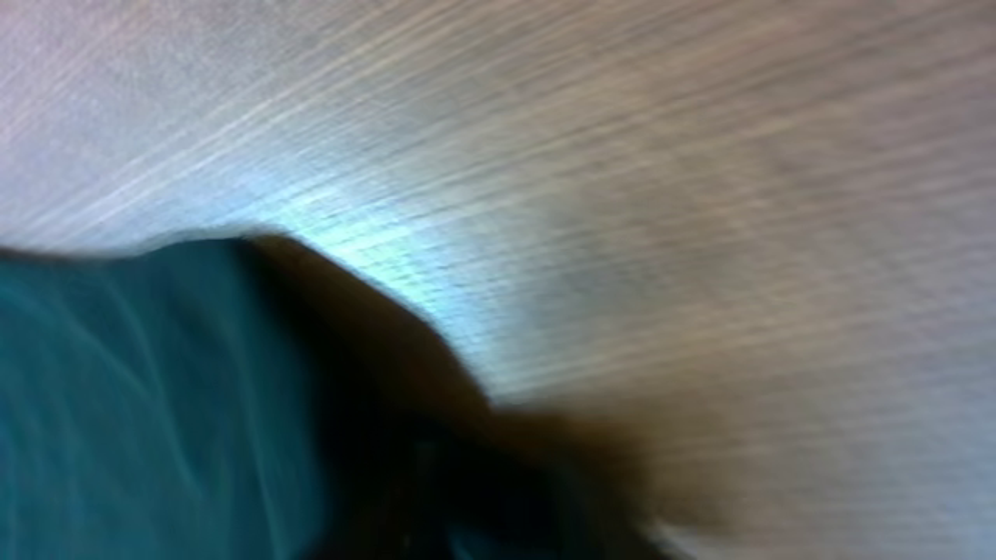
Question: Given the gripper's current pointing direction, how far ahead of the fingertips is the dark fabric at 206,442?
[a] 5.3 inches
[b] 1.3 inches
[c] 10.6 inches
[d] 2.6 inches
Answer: [b]

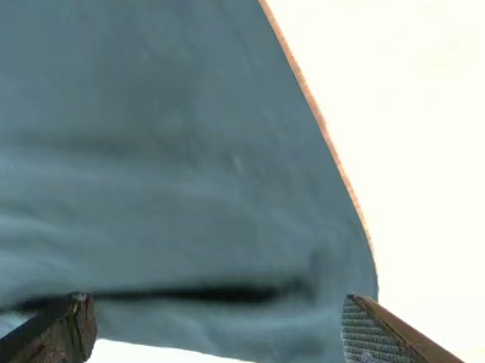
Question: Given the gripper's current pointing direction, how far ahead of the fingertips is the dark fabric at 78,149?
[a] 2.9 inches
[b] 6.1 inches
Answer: [b]

